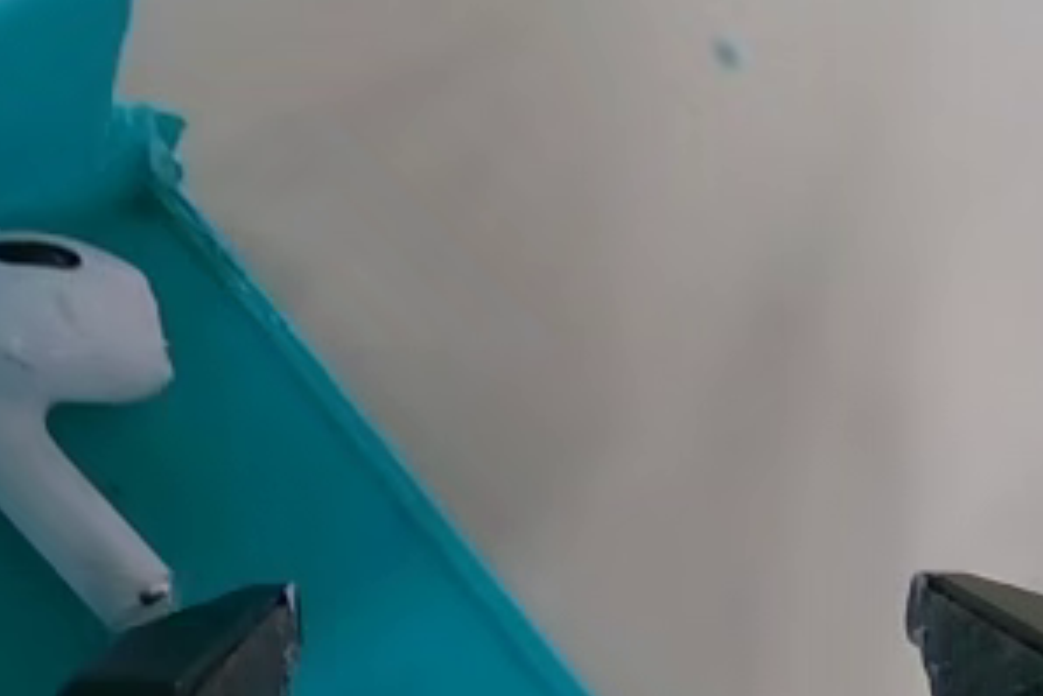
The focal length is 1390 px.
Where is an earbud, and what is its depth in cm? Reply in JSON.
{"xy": [36, 320], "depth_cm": 11.2}
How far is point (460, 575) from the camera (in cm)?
13.6
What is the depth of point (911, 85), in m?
0.183
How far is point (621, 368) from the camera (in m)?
0.153
